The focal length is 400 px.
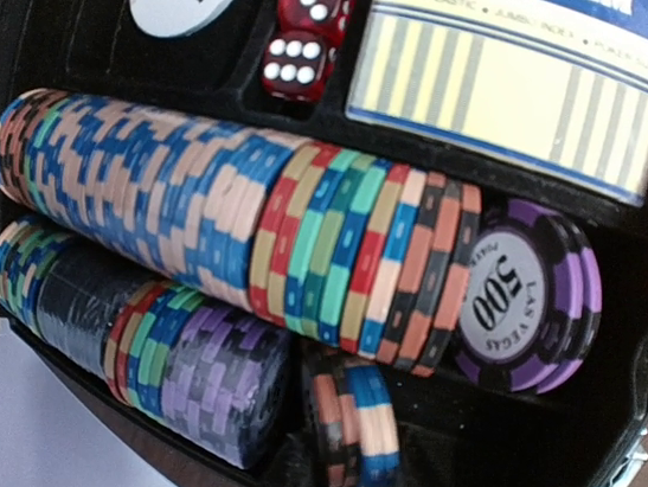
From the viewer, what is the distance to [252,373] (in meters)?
0.08

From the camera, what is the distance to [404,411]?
0.349ft

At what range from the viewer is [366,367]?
3.22 inches

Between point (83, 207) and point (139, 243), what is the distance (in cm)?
1.9

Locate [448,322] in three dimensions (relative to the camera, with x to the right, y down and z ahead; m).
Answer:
(0.020, 0.013, 0.060)

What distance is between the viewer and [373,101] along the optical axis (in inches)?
3.02

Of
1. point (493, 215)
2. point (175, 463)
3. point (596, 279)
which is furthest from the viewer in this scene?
point (175, 463)

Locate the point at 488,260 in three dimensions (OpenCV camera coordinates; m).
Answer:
(0.034, 0.003, 0.078)

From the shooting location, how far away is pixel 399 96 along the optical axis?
7.4 cm

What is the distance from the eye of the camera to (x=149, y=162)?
0.247ft

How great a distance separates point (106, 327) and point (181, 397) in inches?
1.08

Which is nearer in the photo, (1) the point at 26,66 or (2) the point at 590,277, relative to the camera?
(2) the point at 590,277

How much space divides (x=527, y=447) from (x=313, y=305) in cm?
7.3

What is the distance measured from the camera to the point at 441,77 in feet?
0.23

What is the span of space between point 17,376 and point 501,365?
0.993 ft

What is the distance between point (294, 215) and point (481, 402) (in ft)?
0.25

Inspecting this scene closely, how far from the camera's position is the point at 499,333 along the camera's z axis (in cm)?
7.3

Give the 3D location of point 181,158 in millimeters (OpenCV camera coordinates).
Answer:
(-28, -17, 74)

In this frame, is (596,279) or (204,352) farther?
(204,352)

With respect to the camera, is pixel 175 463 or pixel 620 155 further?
pixel 175 463

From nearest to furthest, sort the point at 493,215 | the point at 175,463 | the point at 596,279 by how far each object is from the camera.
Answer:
the point at 596,279 → the point at 493,215 → the point at 175,463

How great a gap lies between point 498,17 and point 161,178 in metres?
0.07

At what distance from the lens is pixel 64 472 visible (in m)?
0.18
